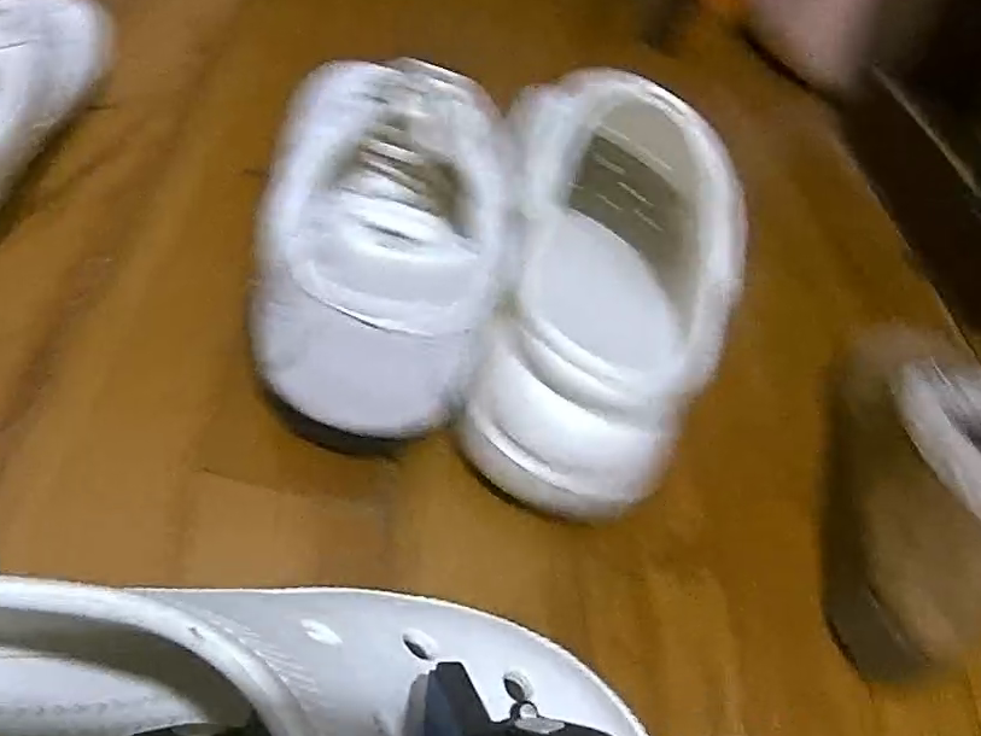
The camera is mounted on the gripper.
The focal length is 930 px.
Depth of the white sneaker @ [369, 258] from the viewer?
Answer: 12.7 in from the camera.
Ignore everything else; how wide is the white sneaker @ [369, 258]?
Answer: Something like 3.7 in.
